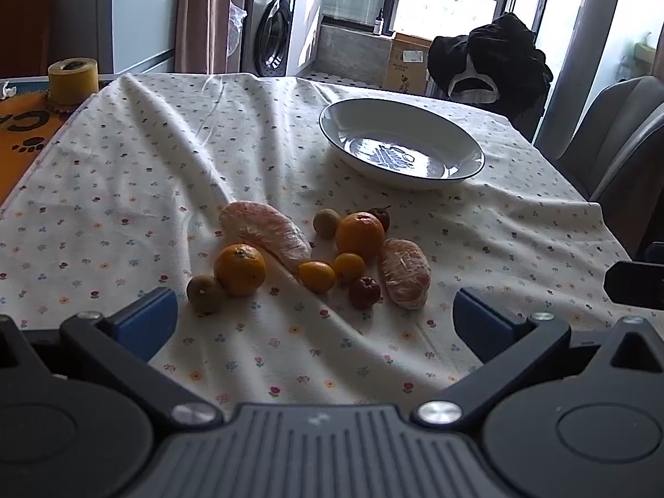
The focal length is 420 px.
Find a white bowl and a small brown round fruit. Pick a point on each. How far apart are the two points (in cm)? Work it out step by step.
White bowl: pixel (398, 144), depth ≈ 54.6 cm
Small brown round fruit: pixel (207, 296), depth ≈ 28.0 cm
Gap across the image ≈ 22.9 cm
Depth gap = 54.6 − 28.0 = 26.6 cm
Total distance = √(gap across the image² + depth gap²) = √(22.9² + 26.6²) = 35.1 cm
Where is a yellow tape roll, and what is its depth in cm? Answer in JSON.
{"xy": [72, 78], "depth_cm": 51.7}
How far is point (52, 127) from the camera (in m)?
0.472
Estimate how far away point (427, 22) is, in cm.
279.0
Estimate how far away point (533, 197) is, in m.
0.494
